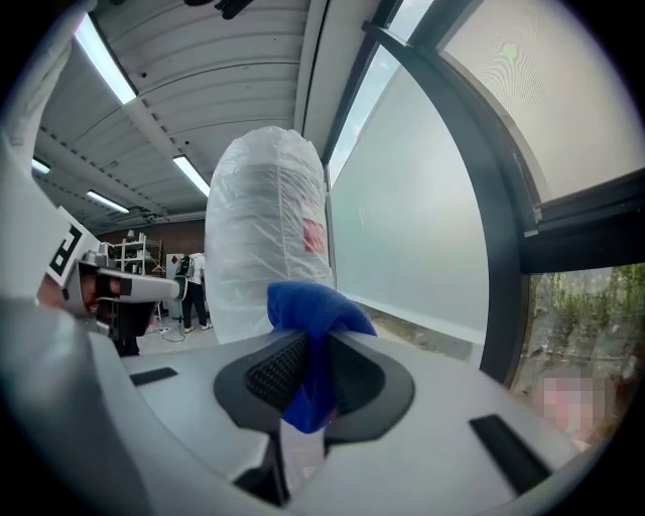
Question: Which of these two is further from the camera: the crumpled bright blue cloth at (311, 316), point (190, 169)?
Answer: point (190, 169)

